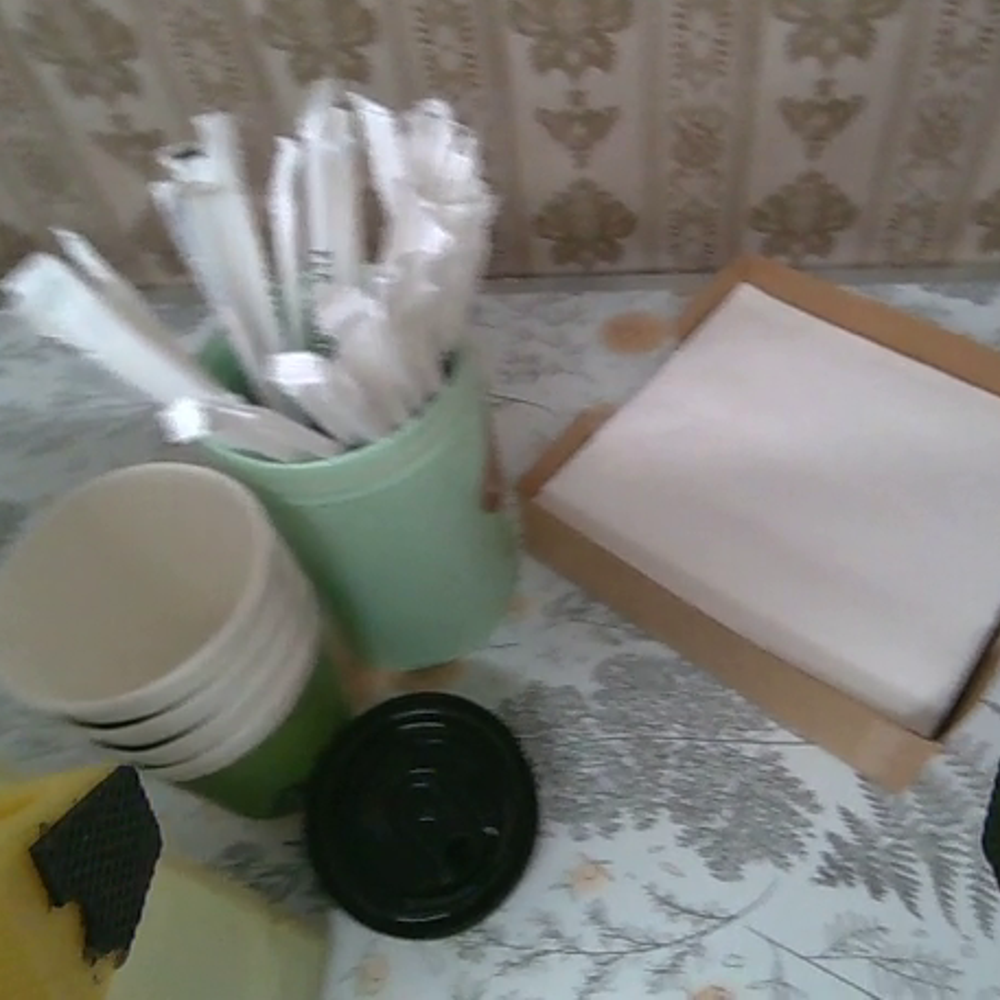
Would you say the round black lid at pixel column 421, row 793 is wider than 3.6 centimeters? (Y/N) Y
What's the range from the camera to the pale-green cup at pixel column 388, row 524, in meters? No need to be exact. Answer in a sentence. The estimated depth of the pale-green cup at pixel column 388, row 524 from the camera is 0.31 meters.
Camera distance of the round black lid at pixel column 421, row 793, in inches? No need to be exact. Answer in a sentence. The range from the camera to the round black lid at pixel column 421, row 793 is 14 inches.
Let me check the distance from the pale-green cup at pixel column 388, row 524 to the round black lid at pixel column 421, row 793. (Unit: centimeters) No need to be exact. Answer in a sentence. The real-world distance between the pale-green cup at pixel column 388, row 524 and the round black lid at pixel column 421, row 793 is approximately 12 centimeters.
